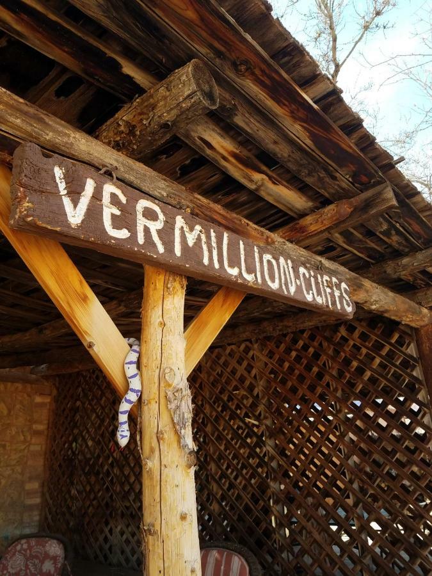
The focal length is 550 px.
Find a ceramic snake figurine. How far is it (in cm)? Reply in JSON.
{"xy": [130, 393], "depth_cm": 169.5}
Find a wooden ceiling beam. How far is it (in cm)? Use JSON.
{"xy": [160, 111], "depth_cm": 168.3}
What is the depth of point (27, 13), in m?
1.50
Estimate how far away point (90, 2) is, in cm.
147.8
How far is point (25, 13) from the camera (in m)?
1.50
